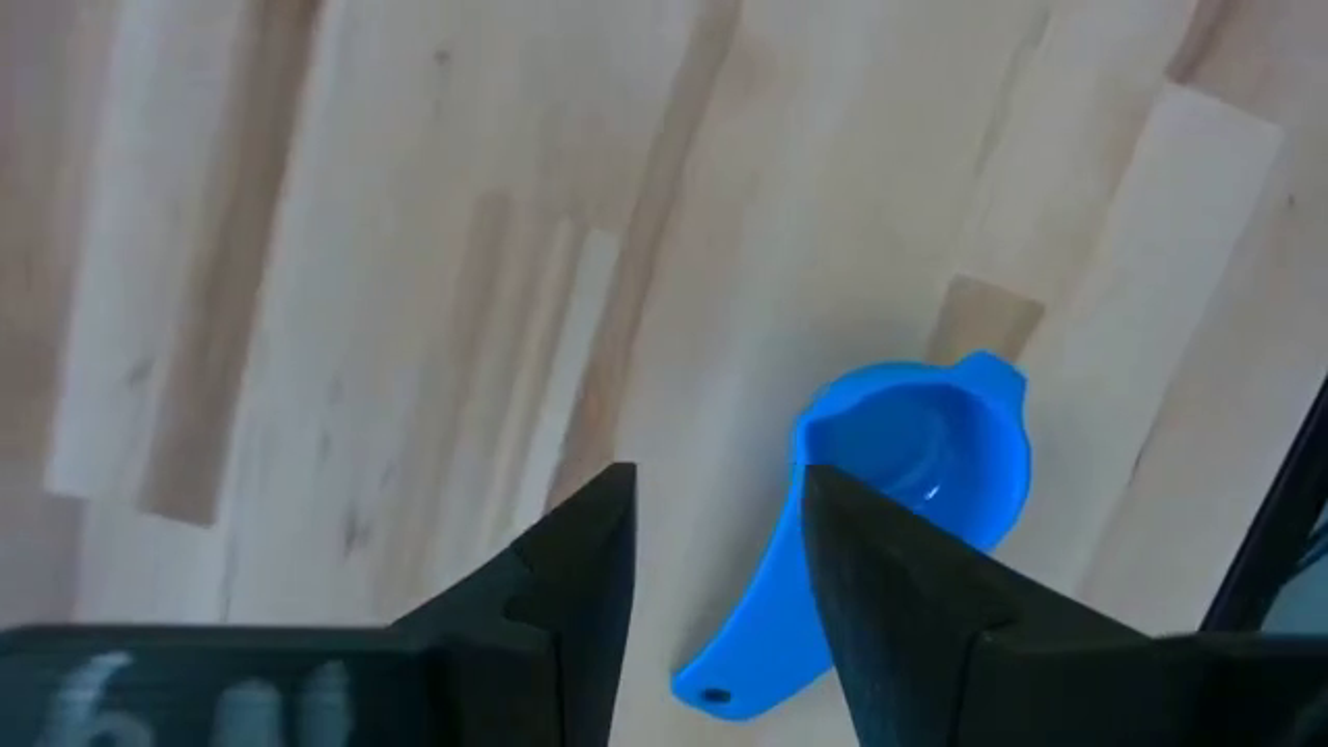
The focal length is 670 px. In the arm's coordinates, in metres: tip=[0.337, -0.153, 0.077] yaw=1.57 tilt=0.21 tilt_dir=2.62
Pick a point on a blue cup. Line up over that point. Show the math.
Blue cup: at (916, 424)
Where the gripper would land: (672, 394)
Offset right in the picture ≈ 0.064 m
Offset up in the picture ≈ -0.006 m
Picture right, in the arm's axes = (cos(yaw), sin(yaw)) = (cos(1.57), sin(1.57)) = (0.001, 1.000)
Picture up, in the arm's axes = (-sin(yaw), cos(yaw)) = (-1.000, 0.001)
Move = offset right × picture right + offset up × picture up = 0.064 × (0.001, 1.000) + (-0.006) × (-1.000, 0.001) = (0.006, 0.064) m
Goal = tip + move = (0.337, -0.153) + (0.006, 0.064) = (0.343, -0.089) m
Length of the move = √(0.006² + 0.064²) = 0.064 m
Already lined up (within 0.02 m)? 0.064 ≥ 0.02, so no
